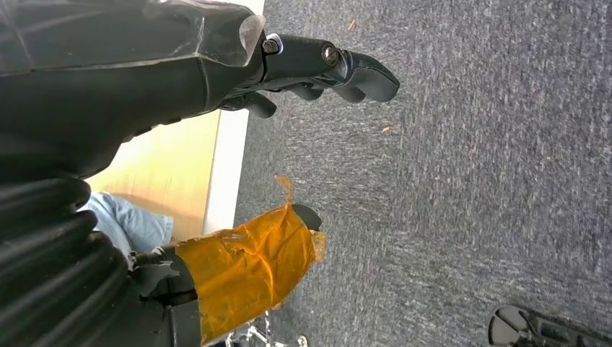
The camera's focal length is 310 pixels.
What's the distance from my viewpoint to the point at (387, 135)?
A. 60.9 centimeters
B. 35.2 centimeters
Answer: A.
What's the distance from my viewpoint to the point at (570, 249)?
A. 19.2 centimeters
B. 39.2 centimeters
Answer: B.
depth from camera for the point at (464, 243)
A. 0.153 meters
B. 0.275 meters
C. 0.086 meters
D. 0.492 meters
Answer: D.
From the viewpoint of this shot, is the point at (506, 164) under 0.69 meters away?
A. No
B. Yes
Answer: B.
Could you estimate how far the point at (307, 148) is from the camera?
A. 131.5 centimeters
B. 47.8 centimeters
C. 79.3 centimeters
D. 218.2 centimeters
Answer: C.
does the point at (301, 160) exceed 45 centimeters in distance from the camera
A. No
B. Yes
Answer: B.
